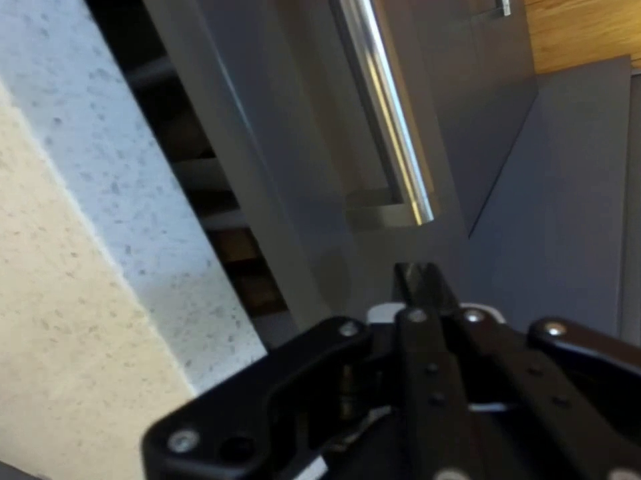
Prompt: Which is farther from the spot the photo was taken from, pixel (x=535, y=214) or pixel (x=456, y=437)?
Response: Pixel (x=535, y=214), by depth.

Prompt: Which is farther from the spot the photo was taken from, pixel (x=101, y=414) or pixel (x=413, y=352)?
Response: Pixel (x=101, y=414), by depth.

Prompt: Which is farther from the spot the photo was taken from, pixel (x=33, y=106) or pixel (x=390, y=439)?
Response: Pixel (x=33, y=106), by depth.

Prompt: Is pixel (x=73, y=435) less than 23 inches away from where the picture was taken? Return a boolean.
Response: True

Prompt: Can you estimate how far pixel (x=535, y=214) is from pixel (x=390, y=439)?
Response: It's about 19.3 inches.

